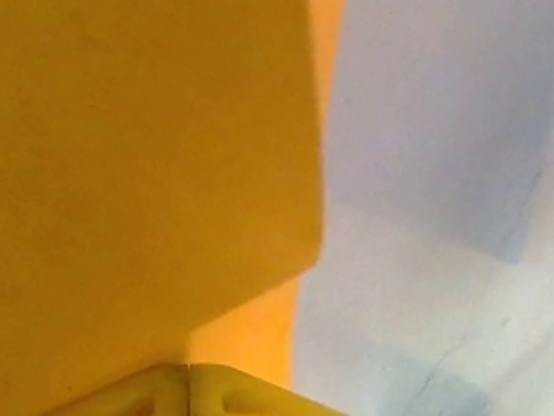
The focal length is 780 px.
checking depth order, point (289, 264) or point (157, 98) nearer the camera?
point (157, 98)
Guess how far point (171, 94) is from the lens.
7.8 cm
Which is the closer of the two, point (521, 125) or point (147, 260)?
point (147, 260)
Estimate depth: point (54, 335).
7.6 cm
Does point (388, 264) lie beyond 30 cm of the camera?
no
